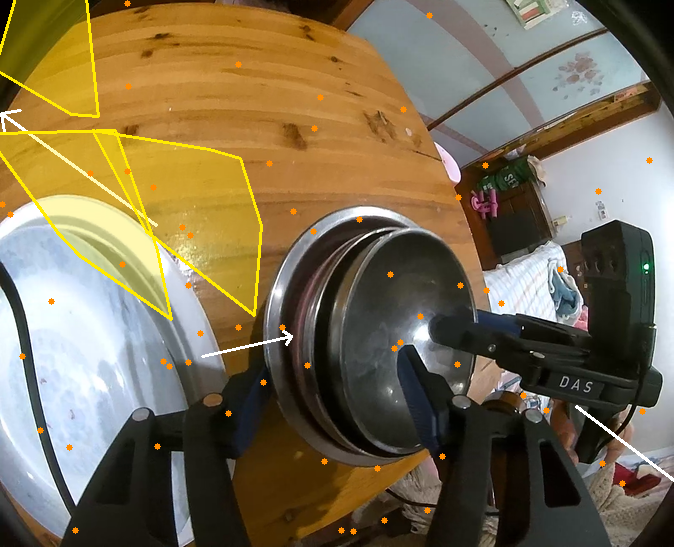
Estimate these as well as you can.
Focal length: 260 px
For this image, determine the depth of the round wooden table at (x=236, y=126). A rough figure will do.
~17 cm
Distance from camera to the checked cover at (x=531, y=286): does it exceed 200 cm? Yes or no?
no
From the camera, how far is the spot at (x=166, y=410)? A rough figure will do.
~10 cm
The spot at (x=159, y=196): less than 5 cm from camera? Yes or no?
no
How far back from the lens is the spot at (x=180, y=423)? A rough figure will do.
~7 cm
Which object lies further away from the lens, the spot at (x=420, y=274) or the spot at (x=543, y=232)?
the spot at (x=543, y=232)
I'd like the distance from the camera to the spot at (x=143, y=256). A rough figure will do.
~11 cm
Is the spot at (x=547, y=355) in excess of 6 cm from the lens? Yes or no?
yes
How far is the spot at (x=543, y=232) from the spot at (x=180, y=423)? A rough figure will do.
~227 cm
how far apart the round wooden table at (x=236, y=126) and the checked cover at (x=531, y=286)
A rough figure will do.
~131 cm
